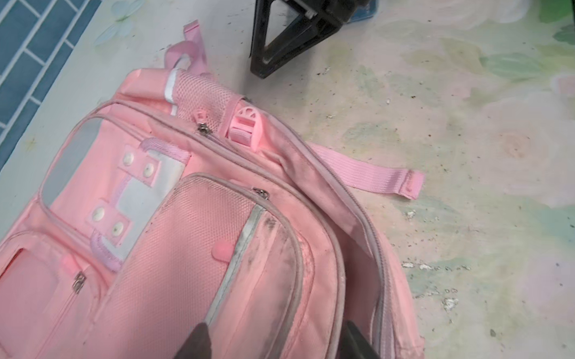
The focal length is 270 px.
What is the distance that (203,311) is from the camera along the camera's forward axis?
0.180 meters

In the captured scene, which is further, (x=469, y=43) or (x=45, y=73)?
(x=45, y=73)

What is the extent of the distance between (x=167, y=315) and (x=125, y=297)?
0.040 m

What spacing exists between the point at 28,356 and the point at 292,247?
239 millimetres

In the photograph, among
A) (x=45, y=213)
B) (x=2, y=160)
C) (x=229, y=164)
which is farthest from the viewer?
(x=2, y=160)

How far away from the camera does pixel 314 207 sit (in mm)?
202

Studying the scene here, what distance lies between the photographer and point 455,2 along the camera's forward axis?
31.0 centimetres

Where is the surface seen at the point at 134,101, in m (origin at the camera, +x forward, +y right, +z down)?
(0.282, -0.165, -0.078)

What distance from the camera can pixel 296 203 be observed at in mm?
200

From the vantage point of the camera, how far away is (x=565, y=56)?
0.847 feet

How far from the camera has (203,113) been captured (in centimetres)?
24.9

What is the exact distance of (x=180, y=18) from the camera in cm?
43.4

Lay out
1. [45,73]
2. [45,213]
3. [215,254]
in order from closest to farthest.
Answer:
[215,254] < [45,213] < [45,73]

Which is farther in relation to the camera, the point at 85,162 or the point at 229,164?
the point at 85,162

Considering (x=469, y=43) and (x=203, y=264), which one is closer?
(x=203, y=264)

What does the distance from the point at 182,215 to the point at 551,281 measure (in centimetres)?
27.1

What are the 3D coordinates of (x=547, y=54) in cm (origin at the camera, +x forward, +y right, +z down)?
(26.3, 23.7, -10.7)

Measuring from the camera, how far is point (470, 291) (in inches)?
8.27

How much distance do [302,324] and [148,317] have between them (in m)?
0.109

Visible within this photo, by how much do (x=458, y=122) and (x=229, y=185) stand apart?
0.215m

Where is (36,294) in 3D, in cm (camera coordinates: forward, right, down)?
(23.5, -23.0, 9.8)

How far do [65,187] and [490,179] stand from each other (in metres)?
0.401

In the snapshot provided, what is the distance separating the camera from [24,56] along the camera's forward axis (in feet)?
1.440
